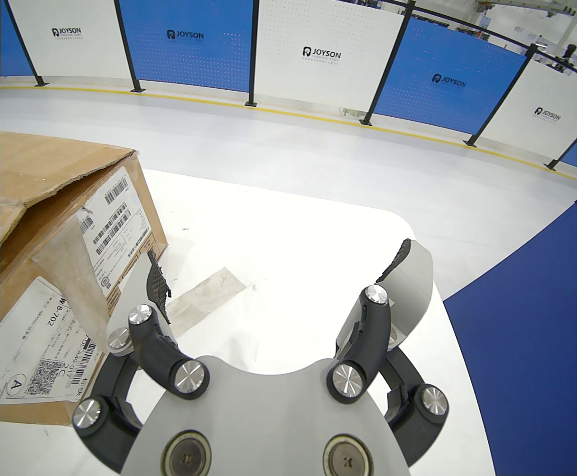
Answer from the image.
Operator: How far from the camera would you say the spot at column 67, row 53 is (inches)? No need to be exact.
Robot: Approximately 90 inches.
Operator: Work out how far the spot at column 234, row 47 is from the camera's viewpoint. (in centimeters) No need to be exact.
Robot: Approximately 219 centimeters.
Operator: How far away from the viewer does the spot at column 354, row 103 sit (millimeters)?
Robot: Approximately 2488 millimeters.
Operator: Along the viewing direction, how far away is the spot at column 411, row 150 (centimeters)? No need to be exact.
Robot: Approximately 234 centimeters.
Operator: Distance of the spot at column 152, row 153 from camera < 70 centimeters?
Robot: No.
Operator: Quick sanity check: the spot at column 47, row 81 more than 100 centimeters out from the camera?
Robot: Yes.
